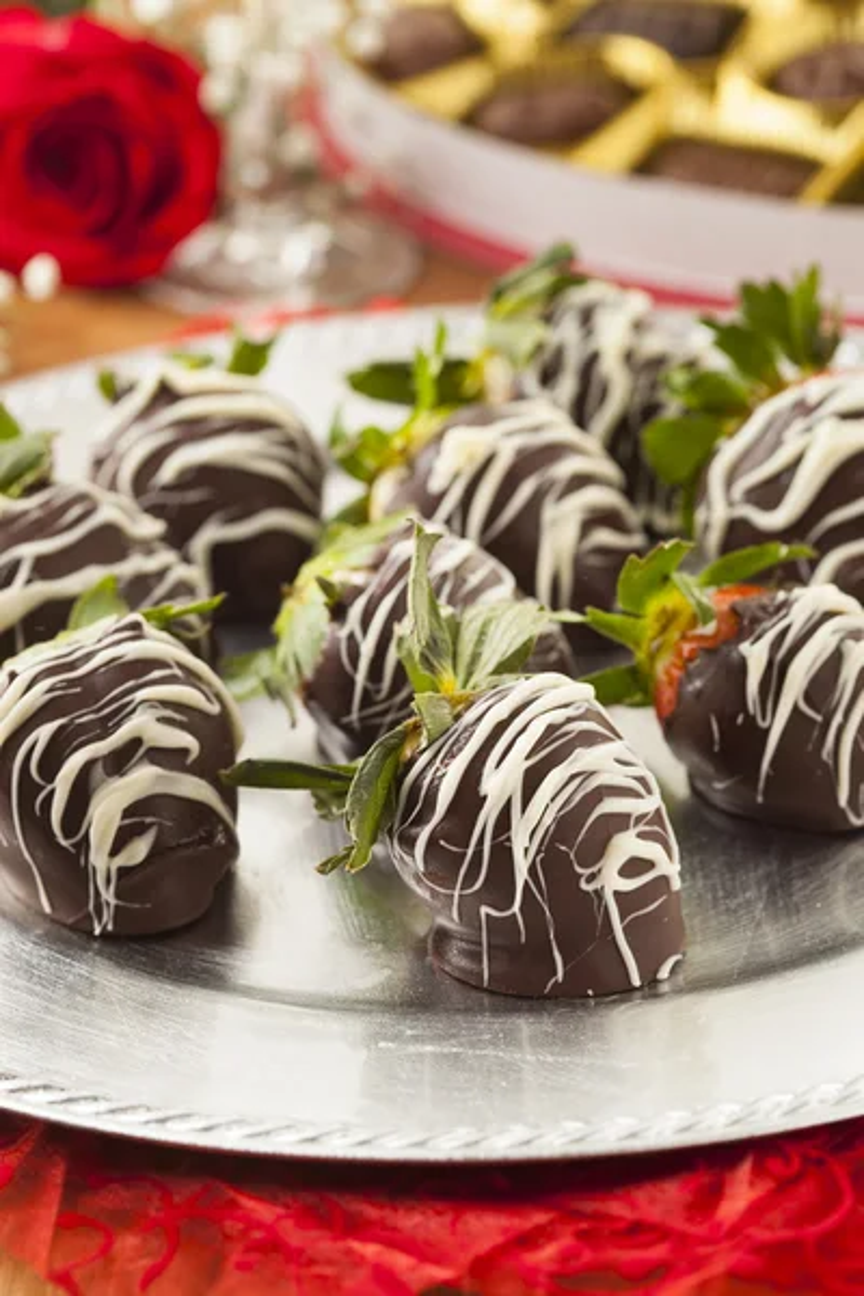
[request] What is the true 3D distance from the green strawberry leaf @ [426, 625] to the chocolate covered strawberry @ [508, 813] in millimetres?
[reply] Just about 32 mm.
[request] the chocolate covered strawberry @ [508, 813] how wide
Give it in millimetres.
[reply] Close to 43 mm.
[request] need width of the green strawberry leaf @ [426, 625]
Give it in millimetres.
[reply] 7 mm or so.
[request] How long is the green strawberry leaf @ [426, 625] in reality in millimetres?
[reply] It measures roughly 23 mm.
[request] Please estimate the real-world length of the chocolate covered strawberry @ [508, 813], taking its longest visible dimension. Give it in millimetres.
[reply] Approximately 63 mm.
